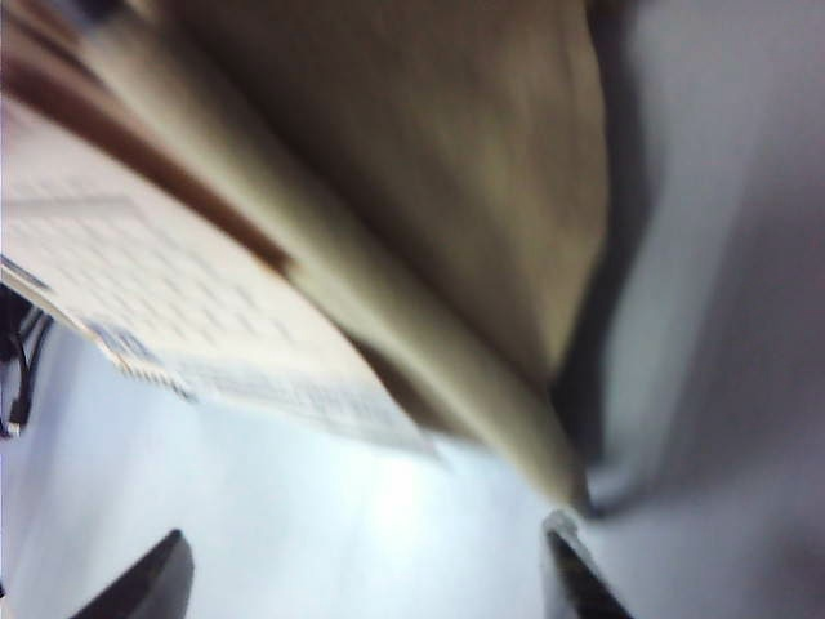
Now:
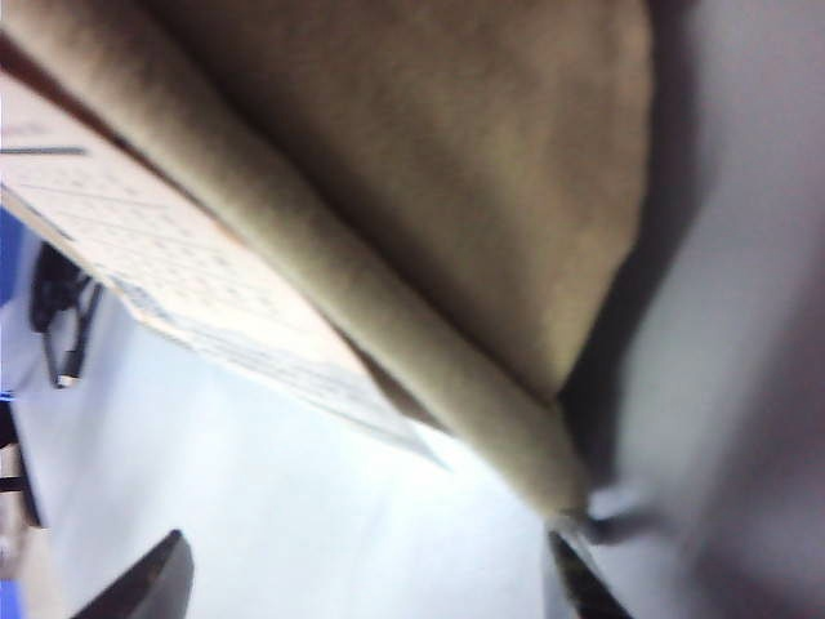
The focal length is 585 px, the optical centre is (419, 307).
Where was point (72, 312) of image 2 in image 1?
[16, 363]
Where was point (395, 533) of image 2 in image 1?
[314, 498]
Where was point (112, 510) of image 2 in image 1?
[70, 537]
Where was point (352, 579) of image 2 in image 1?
[283, 544]
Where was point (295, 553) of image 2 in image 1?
[237, 535]
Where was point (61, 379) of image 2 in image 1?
[8, 428]
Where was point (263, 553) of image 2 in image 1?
[210, 542]
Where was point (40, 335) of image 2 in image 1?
out of view
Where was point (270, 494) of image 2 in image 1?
[212, 491]
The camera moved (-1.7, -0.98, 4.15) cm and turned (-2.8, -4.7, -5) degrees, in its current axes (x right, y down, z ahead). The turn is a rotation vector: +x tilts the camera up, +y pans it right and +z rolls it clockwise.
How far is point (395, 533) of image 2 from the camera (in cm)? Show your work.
In image 1: (314, 498)
Lens distortion: small
With the camera's turn undone = (314, 498) rotated by (2.8, 4.7, 5) degrees = (349, 457)
Parallax in y = 457 - 533 = -76 px
Pixels from centre = 457 - 307 = 150 px
Depth = (focal length × move down - pixels from centre × move ahead) / parallax = (585 × (-0.98) - 150 × 4.15) / (-76) = (-573.3 - 622.5) / (-76) = -1195.8 / (-76) = 15.7 cm
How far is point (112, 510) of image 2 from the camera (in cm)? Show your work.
In image 1: (70, 537)
Lens distortion: small
With the camera's turn undone = (70, 537) rotated by (2.8, 4.7, 5) degrees = (121, 468)
Parallax in y = 468 - 510 = -42 px
Pixels from centre = 468 - 307 = 161 px
Depth = (focal length × move down - pixels from centre × move ahead) / parallax = (585 × (-0.98) - 161 × 4.15) / (-42) = (-573.3 - 668.15) / (-42) = -1241.45 / (-42) = 29.6 cm
